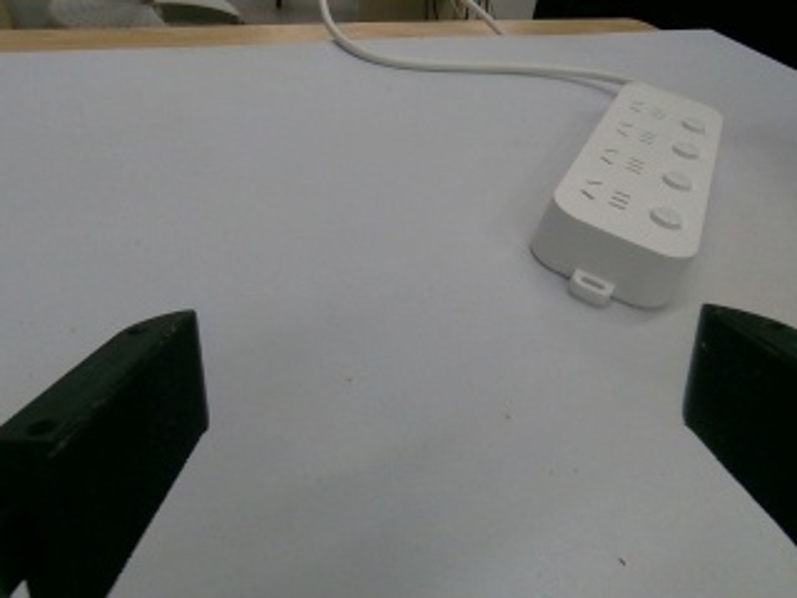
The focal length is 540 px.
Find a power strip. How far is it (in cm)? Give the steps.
Location: (621, 227)
Edge pixels: (573, 164), (700, 233)
Apparent span = sqrt((700 - 573)^2 + (233 - 164)^2) = 145 px
Real span ≈ 6.7 cm
Depth = focal length * real span / apparent span = 540 * 6.7 / 145 = 25.0 cm
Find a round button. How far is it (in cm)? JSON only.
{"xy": [666, 215], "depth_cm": 24.7}
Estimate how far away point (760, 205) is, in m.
0.339
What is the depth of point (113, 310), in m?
0.201
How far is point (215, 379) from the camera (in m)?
0.186
